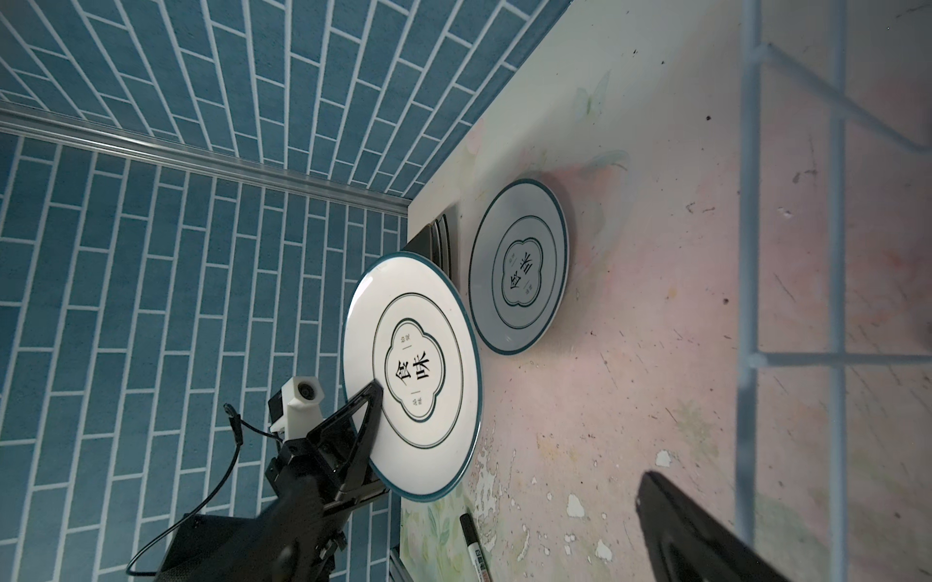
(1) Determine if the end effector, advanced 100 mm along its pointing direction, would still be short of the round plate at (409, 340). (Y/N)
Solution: Y
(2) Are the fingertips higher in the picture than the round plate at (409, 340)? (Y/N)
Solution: N.
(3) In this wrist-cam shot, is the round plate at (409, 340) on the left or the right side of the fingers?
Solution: For the round plate at (409, 340), it's left.
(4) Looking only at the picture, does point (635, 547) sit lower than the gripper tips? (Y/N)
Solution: Y.
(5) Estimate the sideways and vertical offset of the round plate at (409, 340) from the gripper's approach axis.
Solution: Go 48 mm to the left and 53 mm down.
